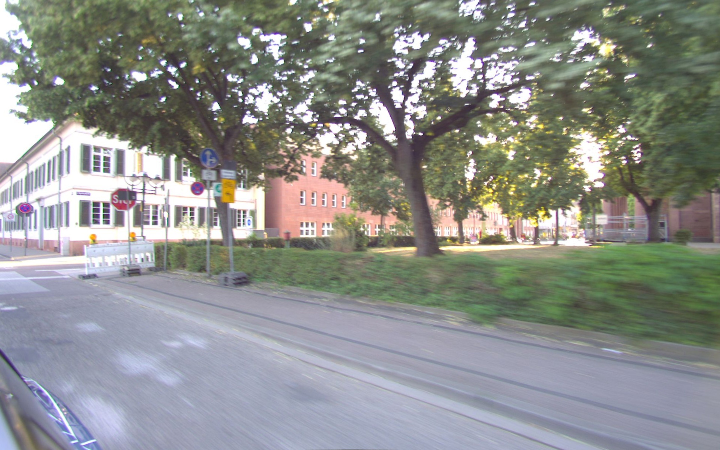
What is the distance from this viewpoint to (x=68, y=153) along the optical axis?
996 inches

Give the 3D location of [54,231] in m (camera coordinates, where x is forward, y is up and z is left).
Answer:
(26.61, -0.54, 21.29)

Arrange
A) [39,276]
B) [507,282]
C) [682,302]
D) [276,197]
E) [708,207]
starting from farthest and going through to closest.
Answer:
1. [708,207]
2. [276,197]
3. [39,276]
4. [507,282]
5. [682,302]

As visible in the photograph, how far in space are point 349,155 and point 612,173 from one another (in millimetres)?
26630

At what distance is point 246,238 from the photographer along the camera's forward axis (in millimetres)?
21611

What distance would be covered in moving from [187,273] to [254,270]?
374 centimetres

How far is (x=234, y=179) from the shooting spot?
10.0m

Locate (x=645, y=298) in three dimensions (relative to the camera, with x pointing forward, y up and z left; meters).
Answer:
(4.50, -0.88, -3.50)

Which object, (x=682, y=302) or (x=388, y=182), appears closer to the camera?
(x=682, y=302)

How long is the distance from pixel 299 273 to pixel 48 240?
29.0 m

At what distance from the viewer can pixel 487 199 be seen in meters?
46.3

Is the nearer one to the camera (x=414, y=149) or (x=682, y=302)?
(x=682, y=302)

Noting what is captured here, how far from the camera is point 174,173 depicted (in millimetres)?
27791

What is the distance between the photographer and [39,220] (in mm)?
30842

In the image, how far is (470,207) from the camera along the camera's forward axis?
33.4 m

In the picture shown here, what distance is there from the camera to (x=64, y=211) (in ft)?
82.3

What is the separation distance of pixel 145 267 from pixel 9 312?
6.75 meters

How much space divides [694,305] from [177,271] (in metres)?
13.5

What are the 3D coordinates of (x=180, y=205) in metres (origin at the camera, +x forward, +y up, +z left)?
(28.32, 1.35, 13.18)

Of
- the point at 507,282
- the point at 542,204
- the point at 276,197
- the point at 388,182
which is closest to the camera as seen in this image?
the point at 507,282

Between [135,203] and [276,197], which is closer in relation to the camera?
[135,203]

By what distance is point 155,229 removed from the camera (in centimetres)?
2666

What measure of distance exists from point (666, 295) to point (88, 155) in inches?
1128
